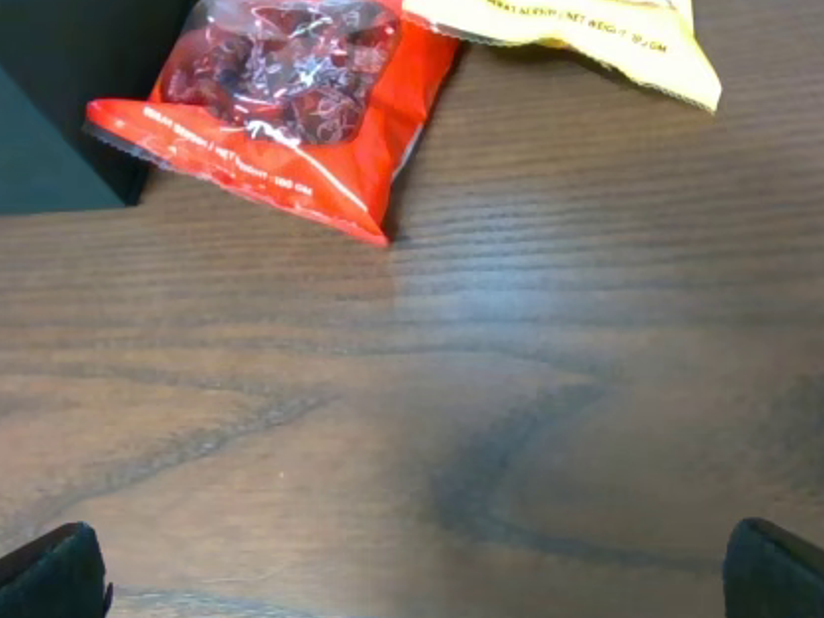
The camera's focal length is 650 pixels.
Input: Work out how the tool tip must move in its own frame to touch the yellow bag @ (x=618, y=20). In centimetres, please.
Output: 6.9 centimetres to the right; 7.8 centimetres up; 16.2 centimetres forward
